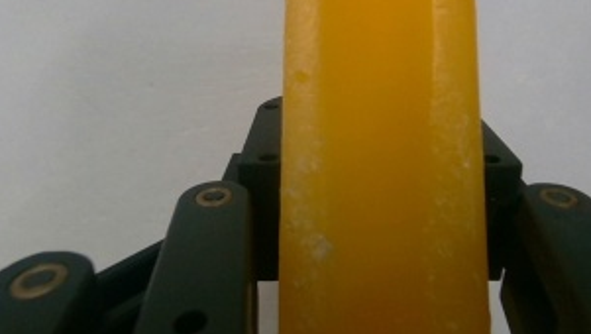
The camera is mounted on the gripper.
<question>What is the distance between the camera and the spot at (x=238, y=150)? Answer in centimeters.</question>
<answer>14.8 centimeters</answer>
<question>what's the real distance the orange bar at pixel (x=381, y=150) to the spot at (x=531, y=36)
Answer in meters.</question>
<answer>0.124 meters</answer>
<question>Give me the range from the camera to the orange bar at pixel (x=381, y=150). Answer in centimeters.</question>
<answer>7.1 centimeters</answer>
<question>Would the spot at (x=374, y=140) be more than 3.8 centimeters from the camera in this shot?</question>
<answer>Yes</answer>
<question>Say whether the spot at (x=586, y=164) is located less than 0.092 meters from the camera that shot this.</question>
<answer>No</answer>
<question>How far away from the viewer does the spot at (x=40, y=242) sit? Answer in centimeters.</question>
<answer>14.4 centimeters</answer>
